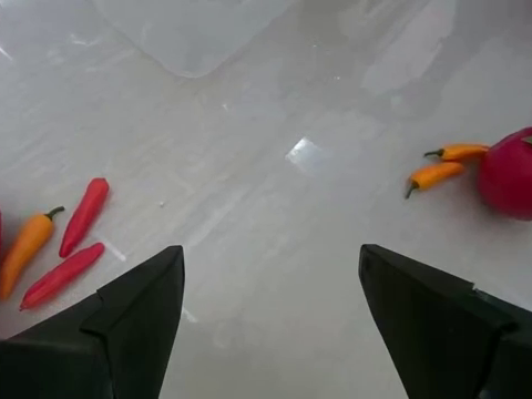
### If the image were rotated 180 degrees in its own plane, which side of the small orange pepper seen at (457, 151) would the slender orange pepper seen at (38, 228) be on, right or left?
right

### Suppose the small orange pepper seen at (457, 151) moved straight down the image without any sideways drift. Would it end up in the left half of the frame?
no

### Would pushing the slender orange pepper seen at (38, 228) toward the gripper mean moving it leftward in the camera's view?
no

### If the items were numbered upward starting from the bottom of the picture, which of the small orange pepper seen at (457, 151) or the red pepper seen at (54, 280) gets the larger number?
the small orange pepper

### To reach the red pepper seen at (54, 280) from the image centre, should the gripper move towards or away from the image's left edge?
towards

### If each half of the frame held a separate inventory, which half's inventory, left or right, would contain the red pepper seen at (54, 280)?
left

